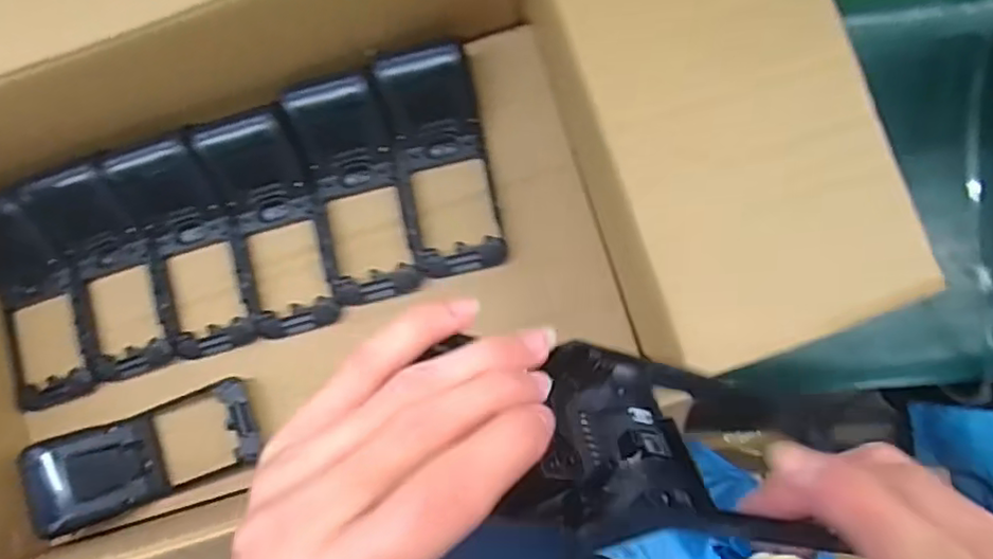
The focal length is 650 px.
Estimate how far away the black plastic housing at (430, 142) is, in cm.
52.2
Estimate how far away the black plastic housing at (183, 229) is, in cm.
53.0
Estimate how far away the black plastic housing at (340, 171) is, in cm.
53.0
